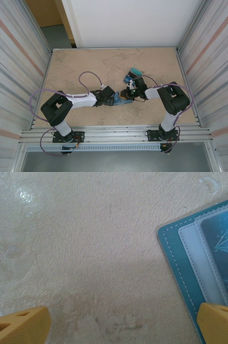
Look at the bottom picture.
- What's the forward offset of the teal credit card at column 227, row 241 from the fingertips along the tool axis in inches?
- 0.6in
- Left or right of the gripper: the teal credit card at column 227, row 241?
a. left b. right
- b.
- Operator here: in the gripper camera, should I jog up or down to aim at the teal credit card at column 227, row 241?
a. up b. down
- a.
